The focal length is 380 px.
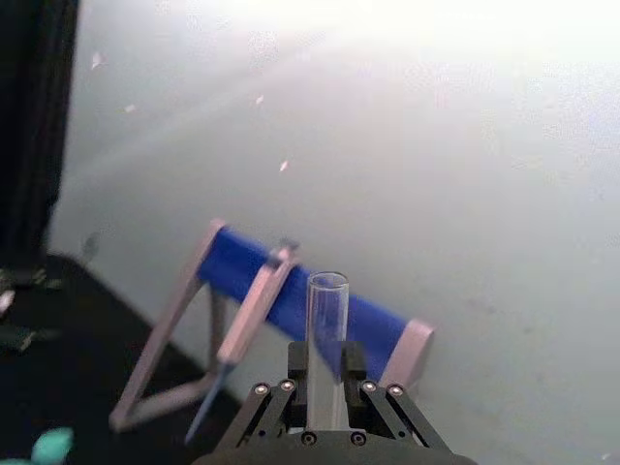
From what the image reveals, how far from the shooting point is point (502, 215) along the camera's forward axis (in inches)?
15.37

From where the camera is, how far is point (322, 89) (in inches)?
20.44

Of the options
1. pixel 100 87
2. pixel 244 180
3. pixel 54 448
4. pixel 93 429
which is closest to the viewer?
pixel 54 448

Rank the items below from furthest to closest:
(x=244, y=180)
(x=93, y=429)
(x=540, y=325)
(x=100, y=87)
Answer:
(x=100, y=87)
(x=244, y=180)
(x=93, y=429)
(x=540, y=325)

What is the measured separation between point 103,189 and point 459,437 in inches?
32.08

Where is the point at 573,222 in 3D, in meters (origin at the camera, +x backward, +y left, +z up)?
(-0.357, -0.250, 0.010)

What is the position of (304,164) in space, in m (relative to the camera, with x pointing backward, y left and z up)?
(-0.532, 0.004, 0.095)

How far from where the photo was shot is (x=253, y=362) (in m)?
0.574

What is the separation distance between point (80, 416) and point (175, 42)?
0.626 metres

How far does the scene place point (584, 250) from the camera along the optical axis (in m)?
0.352

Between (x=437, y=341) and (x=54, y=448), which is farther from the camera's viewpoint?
(x=437, y=341)

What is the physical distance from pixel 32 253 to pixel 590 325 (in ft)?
3.390

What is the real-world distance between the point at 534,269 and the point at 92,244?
858 millimetres

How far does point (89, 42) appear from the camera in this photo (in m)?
0.874

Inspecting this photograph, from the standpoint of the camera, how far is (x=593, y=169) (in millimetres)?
350

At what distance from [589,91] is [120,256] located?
2.655 ft

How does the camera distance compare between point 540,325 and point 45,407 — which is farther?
point 45,407

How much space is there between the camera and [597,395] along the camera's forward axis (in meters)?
0.345

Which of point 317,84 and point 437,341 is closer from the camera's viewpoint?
point 437,341

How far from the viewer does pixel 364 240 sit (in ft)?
1.568

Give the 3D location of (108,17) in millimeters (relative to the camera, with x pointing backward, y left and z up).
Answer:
(-827, 435, 470)

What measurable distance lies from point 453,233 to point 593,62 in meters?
0.203

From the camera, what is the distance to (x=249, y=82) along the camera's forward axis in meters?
0.596
